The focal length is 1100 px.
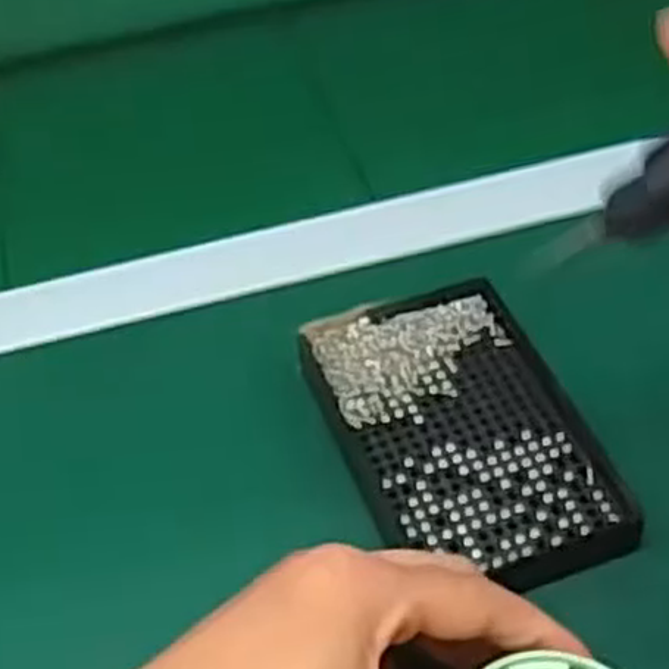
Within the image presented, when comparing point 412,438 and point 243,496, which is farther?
point 243,496

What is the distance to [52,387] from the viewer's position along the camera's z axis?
22.20 inches

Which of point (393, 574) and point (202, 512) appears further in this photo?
point (202, 512)

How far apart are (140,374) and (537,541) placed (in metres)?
0.260

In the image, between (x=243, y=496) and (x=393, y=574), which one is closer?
(x=393, y=574)

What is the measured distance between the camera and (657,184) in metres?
0.332

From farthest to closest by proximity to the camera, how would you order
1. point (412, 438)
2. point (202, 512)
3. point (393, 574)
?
point (202, 512)
point (412, 438)
point (393, 574)

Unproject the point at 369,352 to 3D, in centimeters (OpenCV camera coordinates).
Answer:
(1.5, 0.8, 46.9)

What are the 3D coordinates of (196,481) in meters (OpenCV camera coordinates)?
(-0.075, 0.080, 0.590)

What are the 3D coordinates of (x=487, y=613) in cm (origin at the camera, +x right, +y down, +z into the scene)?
(4.6, 8.4, 32.7)

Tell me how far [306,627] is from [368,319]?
7.93 inches

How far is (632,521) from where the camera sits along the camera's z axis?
40.7 cm

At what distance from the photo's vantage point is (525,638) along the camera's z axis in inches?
13.17

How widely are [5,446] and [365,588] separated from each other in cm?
29.3

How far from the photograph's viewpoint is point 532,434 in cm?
44.1

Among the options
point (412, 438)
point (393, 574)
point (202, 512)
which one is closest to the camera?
point (393, 574)

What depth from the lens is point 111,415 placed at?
1.894ft

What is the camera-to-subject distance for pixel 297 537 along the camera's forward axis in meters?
0.601

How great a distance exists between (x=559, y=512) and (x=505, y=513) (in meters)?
0.020

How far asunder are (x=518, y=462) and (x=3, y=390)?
0.266 metres

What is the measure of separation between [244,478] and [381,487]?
18.6 centimetres

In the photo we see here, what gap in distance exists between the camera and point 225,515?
23.34 inches

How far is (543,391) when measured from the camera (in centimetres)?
45.6
